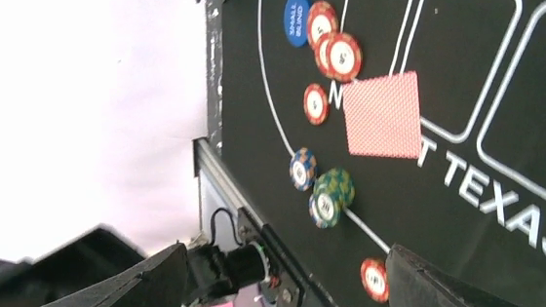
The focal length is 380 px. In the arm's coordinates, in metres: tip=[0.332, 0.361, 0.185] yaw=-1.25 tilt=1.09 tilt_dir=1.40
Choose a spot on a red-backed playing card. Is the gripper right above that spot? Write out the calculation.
Red-backed playing card: pixel (380, 105)
Going straight down, the gripper lands at: (526, 175)
Gap right in the picture ≈ -0.126 m
Gap up in the picture ≈ 0.020 m
Picture right, in the arm's axes = (cos(yaw), sin(yaw)) = (cos(-1.25), sin(-1.25)) = (0.315, -0.949)
Picture up, in the arm's axes = (-sin(yaw), cos(yaw)) = (0.949, 0.315)
Move = gap right × picture right + gap up × picture up = -0.126 × (0.315, -0.949) + 0.020 × (0.949, 0.315) = (-0.021, 0.126) m
New position = tip + move = (0.332, 0.361) + (-0.021, 0.126) = (0.311, 0.487) m
Length of the move = √((-0.021)² + 0.126²) = 0.128 m
Lined up (within 0.02 m)? 0.128 ≥ 0.02, so no
